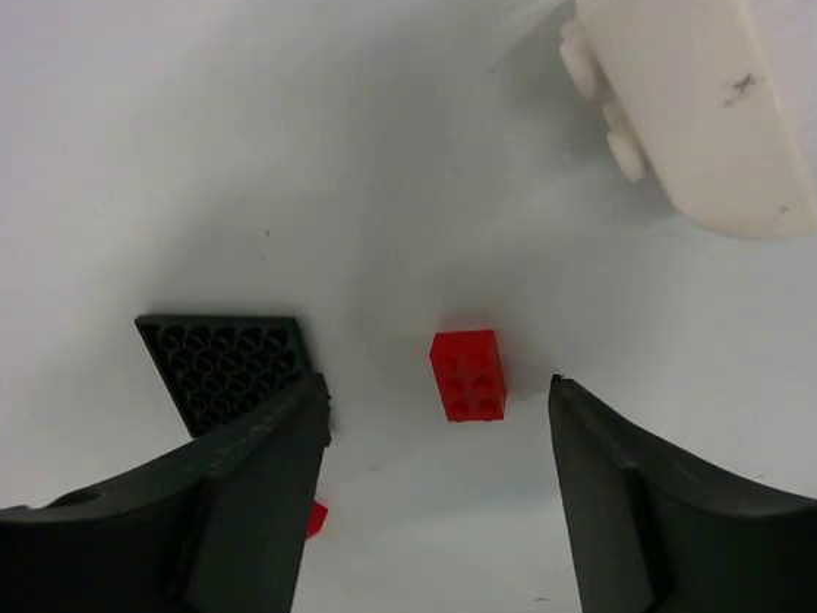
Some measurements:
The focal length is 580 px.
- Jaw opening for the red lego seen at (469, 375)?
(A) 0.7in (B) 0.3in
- (A) 0.7in
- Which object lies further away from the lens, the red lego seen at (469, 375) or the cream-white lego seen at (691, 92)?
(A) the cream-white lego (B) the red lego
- (B) the red lego
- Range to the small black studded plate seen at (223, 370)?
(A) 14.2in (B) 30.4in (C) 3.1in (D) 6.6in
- (D) 6.6in
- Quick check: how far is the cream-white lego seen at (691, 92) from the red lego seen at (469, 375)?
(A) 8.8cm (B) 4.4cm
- (A) 8.8cm
